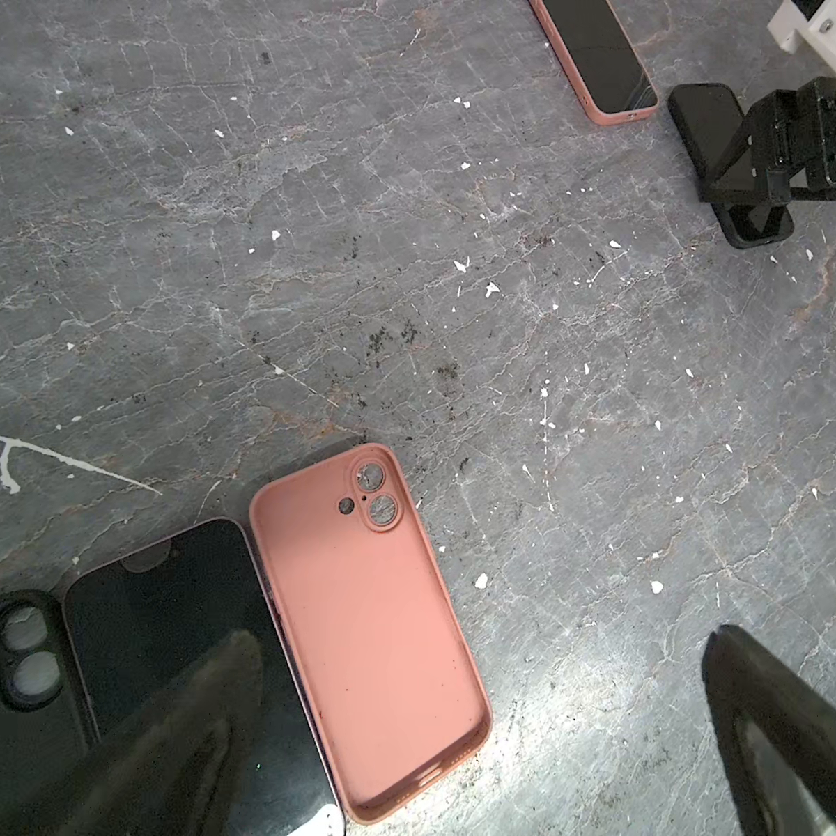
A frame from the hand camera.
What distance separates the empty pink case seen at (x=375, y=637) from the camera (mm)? 230 mm
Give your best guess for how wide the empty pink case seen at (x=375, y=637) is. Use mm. 78 mm
